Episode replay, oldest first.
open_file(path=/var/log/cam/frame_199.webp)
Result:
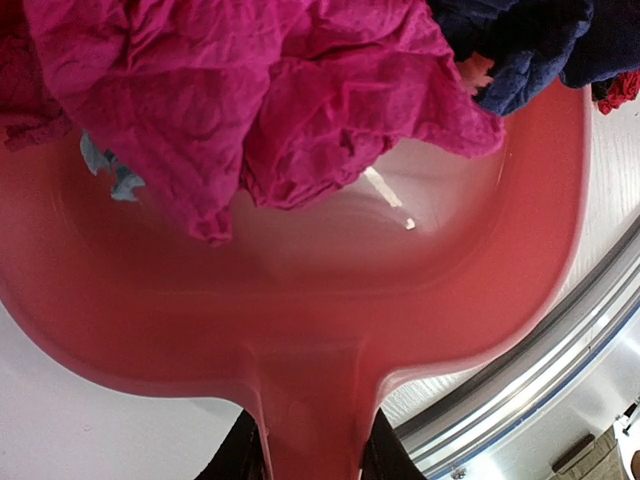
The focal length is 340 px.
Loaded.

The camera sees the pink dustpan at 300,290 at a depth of 93 mm.
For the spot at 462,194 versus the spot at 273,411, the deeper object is the spot at 462,194.
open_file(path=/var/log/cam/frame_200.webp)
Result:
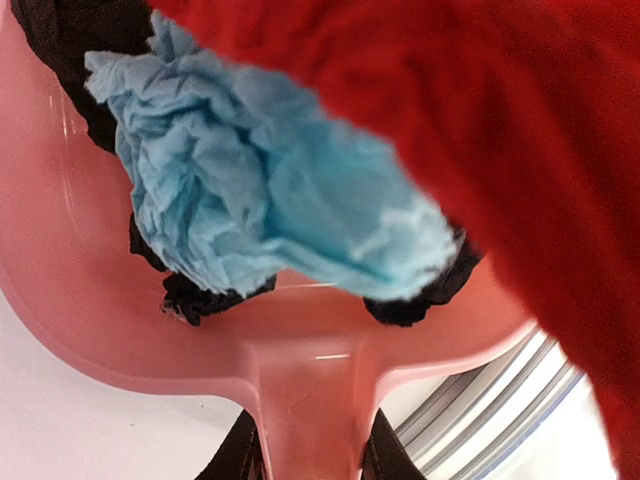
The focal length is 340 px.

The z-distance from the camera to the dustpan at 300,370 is 70 mm.
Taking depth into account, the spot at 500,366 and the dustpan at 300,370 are 106 mm apart.
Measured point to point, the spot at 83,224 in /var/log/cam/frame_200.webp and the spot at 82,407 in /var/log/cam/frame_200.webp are 99 mm apart.
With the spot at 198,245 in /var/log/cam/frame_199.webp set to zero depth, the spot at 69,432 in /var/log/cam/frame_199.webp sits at 27 mm.
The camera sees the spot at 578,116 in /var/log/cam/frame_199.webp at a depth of 63 mm.
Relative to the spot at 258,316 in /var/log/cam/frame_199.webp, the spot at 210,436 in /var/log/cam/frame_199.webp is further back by 43 mm.
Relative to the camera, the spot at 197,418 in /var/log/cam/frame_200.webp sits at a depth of 122 mm.
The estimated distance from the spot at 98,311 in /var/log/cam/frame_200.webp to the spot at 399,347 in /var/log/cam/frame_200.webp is 72 mm.
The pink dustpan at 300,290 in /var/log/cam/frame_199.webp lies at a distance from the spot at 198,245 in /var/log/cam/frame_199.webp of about 30 mm.
